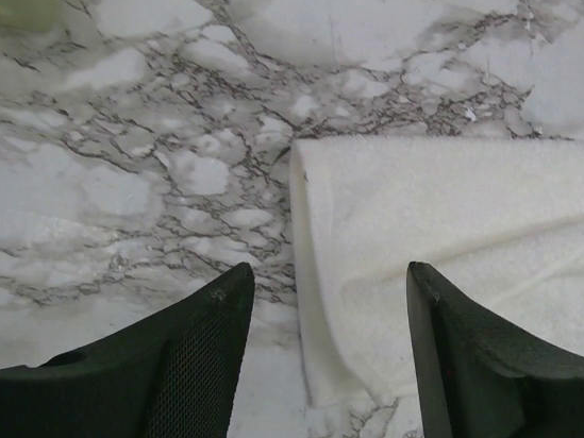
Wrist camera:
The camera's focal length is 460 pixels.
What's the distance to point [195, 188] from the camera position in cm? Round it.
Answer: 25cm.
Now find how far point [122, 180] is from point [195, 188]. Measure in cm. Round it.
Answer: About 4cm apart.
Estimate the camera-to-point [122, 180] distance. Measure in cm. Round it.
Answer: About 25cm.
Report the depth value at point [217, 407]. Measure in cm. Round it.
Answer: Depth: 11cm.
